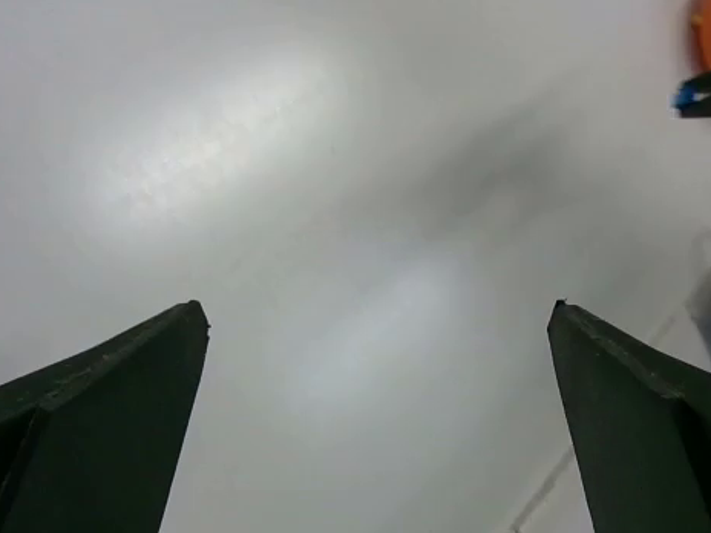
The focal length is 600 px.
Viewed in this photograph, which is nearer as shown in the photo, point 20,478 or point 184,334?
point 20,478

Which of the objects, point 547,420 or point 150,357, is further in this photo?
point 547,420

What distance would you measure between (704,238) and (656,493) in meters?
0.60

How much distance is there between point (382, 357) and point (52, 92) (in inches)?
9.80

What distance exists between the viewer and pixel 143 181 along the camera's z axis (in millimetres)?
339

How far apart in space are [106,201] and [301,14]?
0.554ft

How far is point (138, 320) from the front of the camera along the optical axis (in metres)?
0.34

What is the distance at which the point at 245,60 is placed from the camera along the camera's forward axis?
1.203 ft

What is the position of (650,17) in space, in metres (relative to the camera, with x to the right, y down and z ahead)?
(0.289, -0.244, 0.556)

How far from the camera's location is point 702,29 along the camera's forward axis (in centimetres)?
57.4

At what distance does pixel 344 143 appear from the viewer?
1.305 ft

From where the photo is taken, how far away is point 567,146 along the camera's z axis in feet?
1.63

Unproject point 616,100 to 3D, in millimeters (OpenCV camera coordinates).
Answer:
(241, -153, 530)

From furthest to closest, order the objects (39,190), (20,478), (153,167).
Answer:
1. (153,167)
2. (39,190)
3. (20,478)

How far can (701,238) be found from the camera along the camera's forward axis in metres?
0.59

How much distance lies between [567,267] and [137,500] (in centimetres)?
44.0

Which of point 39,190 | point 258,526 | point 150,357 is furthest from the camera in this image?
point 258,526

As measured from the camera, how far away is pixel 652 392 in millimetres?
87

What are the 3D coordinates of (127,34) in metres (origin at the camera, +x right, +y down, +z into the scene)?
(-0.125, -0.128, 0.335)

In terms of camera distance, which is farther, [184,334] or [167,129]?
[167,129]

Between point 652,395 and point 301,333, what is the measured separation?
1.005 ft

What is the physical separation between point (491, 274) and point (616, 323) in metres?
0.15

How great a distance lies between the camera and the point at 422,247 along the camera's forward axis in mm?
426
